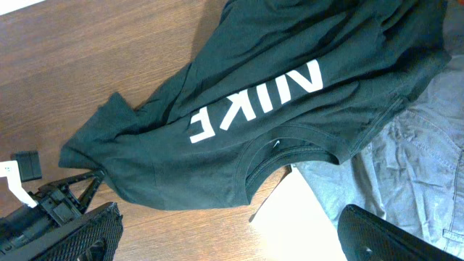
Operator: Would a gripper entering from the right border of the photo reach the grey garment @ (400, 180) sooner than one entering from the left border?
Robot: Yes.
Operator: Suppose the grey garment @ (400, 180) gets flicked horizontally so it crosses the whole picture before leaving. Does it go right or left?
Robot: Left.
